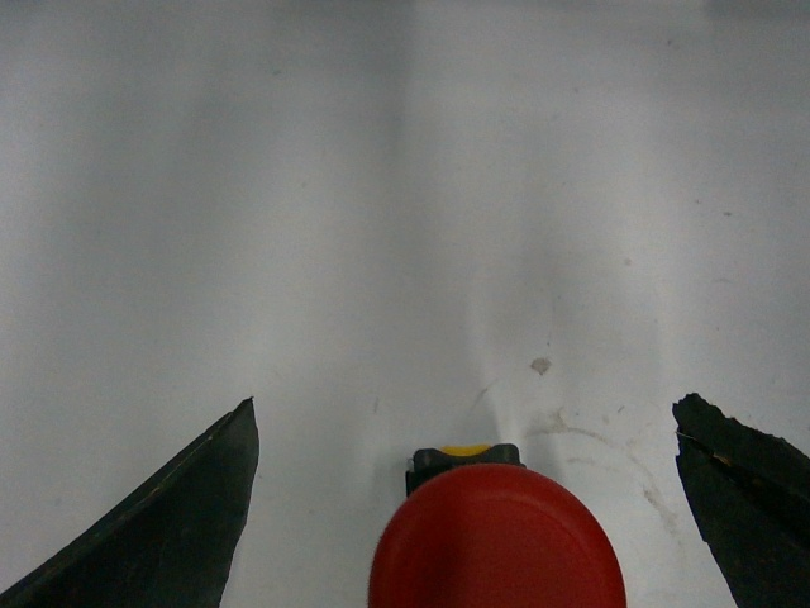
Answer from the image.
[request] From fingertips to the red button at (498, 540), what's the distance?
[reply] 2.8 cm.
